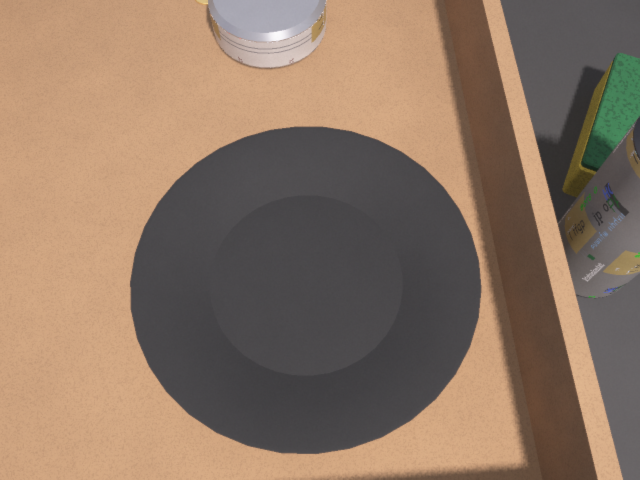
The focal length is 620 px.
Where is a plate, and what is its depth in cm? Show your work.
Pixel: (305, 290)
Opposite edges: (130, 290), (480, 290)
Size in the image = 480 - 130 = 350 px
True size ≈ 20.5 cm
Distance = focal length * true size / size in the image = 620 * 20.5 / 350 = 36.3 cm
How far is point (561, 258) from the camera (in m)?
0.313
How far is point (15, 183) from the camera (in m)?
0.416
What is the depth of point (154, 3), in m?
0.484
